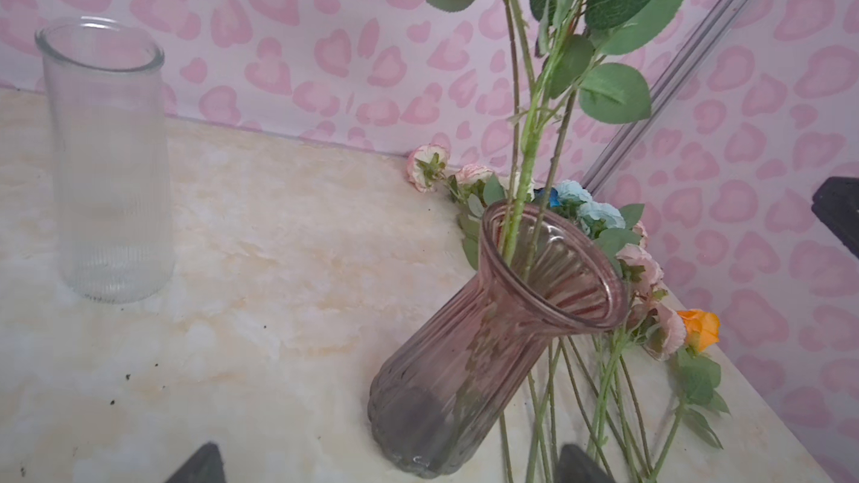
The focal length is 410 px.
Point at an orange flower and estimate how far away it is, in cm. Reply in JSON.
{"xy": [700, 322], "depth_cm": 58.2}
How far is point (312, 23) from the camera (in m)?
0.564
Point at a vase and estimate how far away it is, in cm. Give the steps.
Pixel: (443, 388)
Endpoints: (371, 429), (587, 236)
Size in the image = sqrt((587 - 371)**2 + (429 - 236)**2) = 290 px
Actual size ~ 22.3 cm
Depth = focal length * actual size / size in the image = 410 * 22.3 / 290 = 31.5 cm
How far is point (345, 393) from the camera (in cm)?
37.1
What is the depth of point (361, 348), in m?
0.410
